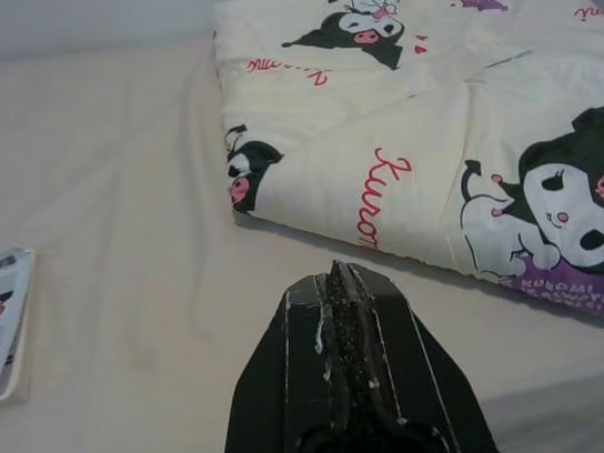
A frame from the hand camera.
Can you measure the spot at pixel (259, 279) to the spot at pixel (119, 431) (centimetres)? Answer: 18.9 cm
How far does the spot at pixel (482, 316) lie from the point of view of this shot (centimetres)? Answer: 41.5 cm
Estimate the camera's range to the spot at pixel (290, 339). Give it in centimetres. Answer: 7.4 cm
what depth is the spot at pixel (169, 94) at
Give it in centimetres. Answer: 76.0 cm
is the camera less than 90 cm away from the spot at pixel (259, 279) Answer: yes
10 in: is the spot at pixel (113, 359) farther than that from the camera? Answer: yes
